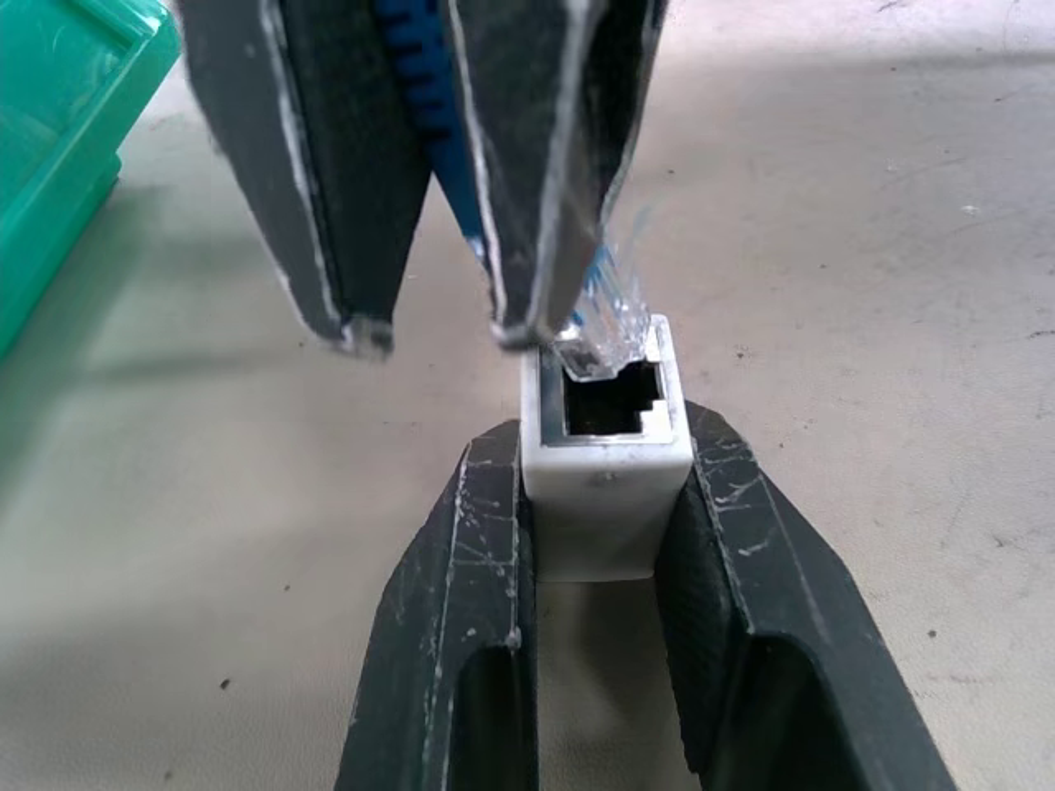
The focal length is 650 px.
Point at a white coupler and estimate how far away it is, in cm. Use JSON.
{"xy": [600, 470], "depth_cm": 6.8}
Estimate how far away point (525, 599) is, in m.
0.061
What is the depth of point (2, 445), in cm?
11.5
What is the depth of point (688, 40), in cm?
17.4
